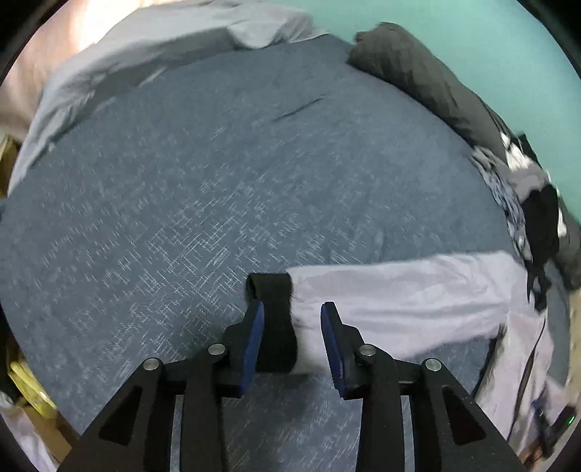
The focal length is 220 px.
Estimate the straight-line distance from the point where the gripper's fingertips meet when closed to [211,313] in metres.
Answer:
0.088

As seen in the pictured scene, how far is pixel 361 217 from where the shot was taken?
27.4cm

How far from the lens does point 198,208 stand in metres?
0.218

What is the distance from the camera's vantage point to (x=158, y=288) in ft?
0.571

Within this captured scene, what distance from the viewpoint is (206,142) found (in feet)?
0.845

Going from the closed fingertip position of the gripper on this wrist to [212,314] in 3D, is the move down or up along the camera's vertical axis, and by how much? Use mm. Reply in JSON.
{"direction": "down", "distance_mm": 24}

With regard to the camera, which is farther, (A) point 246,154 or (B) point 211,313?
(A) point 246,154

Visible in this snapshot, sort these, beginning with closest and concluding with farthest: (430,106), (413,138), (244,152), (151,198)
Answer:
(151,198) → (244,152) → (413,138) → (430,106)

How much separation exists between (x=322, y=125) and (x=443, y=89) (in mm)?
555

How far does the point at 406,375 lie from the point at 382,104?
61.1cm

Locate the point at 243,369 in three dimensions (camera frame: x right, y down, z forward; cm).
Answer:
(-1.8, 4.7, 7.5)

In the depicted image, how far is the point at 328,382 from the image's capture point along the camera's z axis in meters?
0.184

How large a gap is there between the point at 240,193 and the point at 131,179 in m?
0.136

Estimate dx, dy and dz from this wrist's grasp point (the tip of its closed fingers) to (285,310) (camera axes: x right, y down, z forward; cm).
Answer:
(-0.4, 1.9, 5.4)

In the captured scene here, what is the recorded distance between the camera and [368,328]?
0.191m

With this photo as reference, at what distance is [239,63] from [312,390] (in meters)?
0.614

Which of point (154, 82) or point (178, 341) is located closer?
point (178, 341)

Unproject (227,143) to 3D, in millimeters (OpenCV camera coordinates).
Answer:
(-85, -138, 266)

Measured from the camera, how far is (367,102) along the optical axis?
441 mm

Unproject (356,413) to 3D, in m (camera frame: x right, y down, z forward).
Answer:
(0.068, 0.173, 0.178)

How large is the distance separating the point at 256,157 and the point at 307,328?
0.212 metres

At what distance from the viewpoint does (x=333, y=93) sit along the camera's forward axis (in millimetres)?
412

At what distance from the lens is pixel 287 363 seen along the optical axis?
0.168 metres

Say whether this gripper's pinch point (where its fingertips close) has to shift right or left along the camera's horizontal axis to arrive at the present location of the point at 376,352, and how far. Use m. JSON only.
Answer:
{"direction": "right", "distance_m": 0.035}

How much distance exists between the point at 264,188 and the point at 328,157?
0.396ft

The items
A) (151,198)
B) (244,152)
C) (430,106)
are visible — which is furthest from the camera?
(430,106)

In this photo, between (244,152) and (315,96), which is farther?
(315,96)
